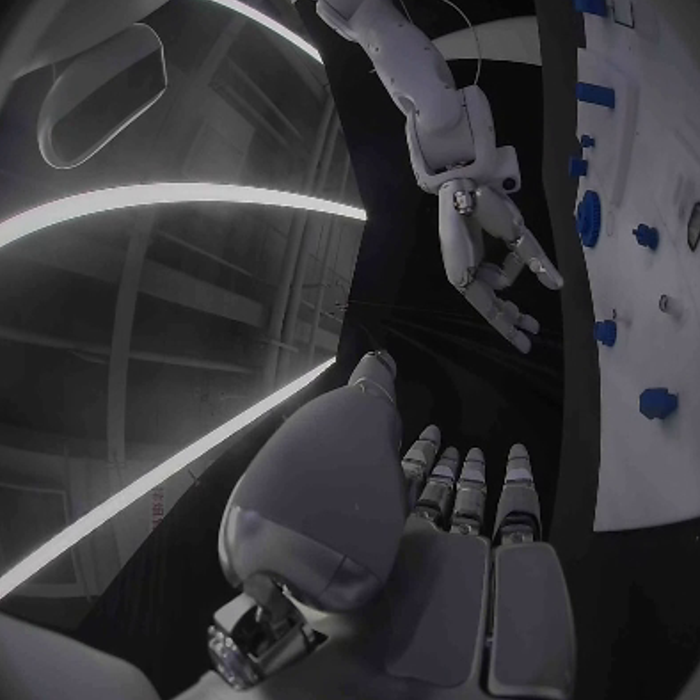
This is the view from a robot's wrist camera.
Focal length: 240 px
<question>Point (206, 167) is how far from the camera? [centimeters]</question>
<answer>Approximately 171cm.</answer>
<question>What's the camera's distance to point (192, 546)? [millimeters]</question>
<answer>Approximately 645mm.</answer>
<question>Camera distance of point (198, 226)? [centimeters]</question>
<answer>183cm from the camera.</answer>
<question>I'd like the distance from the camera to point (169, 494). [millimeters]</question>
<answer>I'd estimate 1713mm.</answer>
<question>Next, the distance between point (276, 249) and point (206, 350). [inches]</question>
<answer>About 44in apart.</answer>
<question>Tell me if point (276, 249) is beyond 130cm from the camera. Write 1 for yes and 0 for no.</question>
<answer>1</answer>
